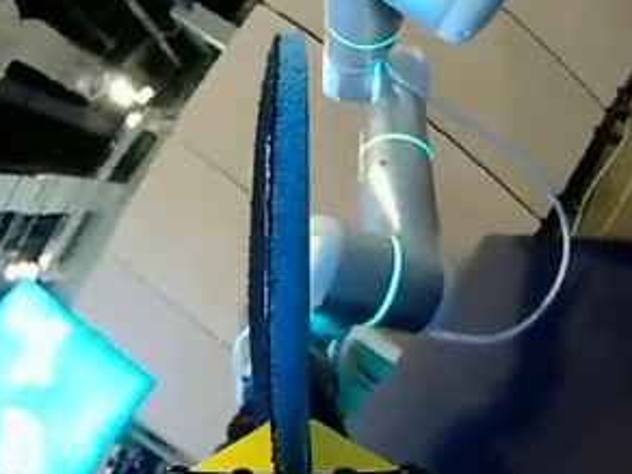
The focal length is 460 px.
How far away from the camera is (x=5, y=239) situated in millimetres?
6620

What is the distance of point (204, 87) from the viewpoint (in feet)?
6.892

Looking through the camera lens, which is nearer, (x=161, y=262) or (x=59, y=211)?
(x=161, y=262)

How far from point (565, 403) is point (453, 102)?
6.336 feet

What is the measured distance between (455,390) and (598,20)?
2.480m

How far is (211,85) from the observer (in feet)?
6.880

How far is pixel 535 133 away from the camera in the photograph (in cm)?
218.8

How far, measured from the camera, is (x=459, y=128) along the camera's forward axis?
2.147 meters

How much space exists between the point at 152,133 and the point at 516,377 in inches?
322.51

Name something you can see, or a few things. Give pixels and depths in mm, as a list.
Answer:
- blue insole (288, 237): 86 mm

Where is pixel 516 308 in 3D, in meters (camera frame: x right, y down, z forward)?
(0.343, 0.120, 0.724)

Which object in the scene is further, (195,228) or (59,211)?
(59,211)

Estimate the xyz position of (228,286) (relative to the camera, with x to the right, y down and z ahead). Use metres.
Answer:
(-0.454, 0.258, 2.338)

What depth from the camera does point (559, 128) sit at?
2188 mm

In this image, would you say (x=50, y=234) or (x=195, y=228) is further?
(x=50, y=234)

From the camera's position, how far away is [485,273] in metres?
0.913

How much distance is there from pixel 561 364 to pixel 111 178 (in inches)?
328.58

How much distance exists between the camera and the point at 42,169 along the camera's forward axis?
650.2 cm
